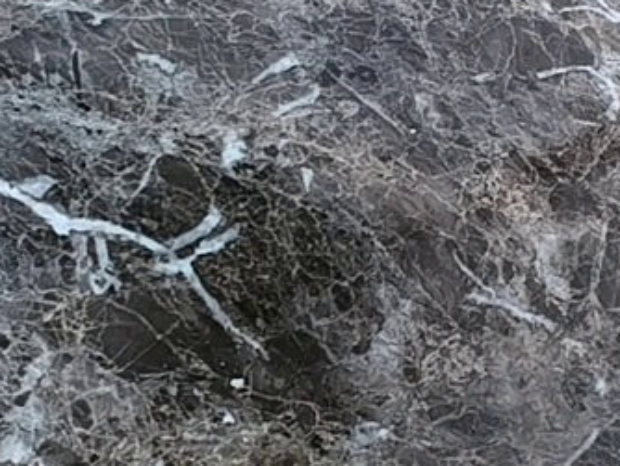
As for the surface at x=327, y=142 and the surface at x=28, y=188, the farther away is the surface at x=327, y=142.
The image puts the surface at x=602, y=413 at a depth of 270 mm.
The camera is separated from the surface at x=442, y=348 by 251 mm.
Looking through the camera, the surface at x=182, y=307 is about 224 mm away.
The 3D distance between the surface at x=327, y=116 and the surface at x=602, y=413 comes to 185 mm.
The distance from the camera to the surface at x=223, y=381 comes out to 223 mm.
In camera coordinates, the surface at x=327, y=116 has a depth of 256 mm.
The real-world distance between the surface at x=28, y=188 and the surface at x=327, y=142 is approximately 117 mm.
